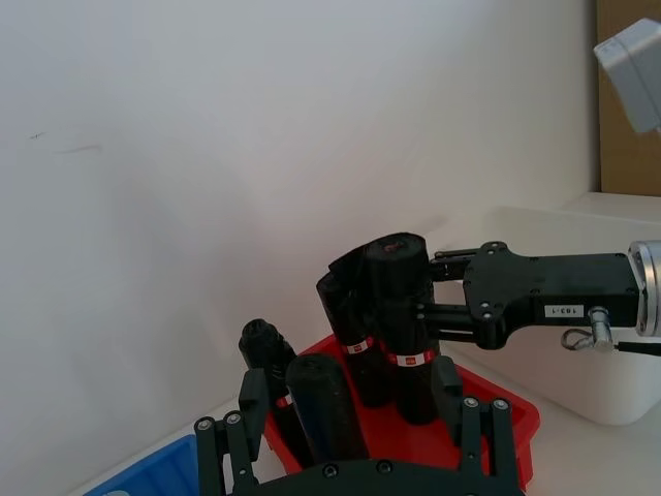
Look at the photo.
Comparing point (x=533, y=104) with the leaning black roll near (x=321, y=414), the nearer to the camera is the leaning black roll near (x=321, y=414).
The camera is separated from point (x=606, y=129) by 29.3 inches.
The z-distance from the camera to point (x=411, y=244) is 11.4 inches.
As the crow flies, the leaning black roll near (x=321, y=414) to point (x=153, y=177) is 12.5 inches.
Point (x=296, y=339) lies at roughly 22.3 inches from the camera.
